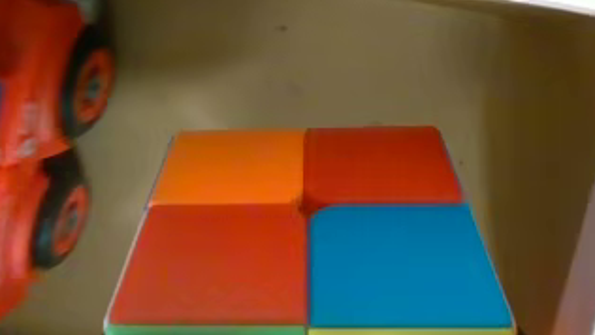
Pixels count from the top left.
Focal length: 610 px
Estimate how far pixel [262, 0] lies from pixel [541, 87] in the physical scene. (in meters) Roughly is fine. 0.09
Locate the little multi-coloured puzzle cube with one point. [307, 298]
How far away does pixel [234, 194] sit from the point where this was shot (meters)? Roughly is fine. 0.09
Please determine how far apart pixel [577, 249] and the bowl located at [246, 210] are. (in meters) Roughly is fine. Bowl not found.
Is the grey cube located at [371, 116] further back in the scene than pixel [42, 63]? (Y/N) No grey cube in view.
